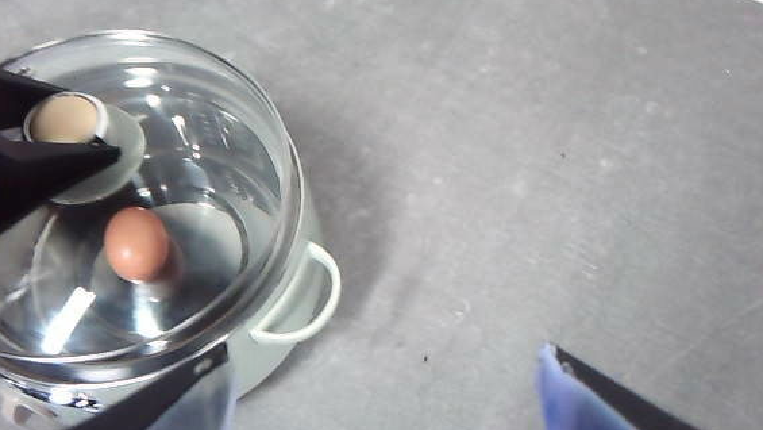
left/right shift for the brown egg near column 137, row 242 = left by 7 inches
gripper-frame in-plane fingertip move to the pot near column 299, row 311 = left by 2 inches, down by 5 inches
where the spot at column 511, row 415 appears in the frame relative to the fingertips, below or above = below
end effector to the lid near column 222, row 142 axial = 14 inches
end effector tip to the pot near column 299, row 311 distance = 11 inches
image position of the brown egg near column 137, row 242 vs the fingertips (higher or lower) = higher
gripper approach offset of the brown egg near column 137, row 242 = 11 inches
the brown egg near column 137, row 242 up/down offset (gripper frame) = down by 3 inches
